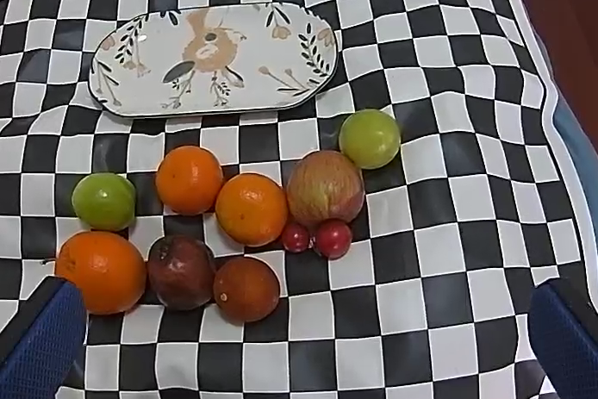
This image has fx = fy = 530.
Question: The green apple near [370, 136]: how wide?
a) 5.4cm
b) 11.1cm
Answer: a) 5.4cm

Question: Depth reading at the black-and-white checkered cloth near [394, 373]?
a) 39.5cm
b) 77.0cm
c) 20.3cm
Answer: a) 39.5cm

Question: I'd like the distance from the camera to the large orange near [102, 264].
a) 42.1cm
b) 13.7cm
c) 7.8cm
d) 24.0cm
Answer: a) 42.1cm

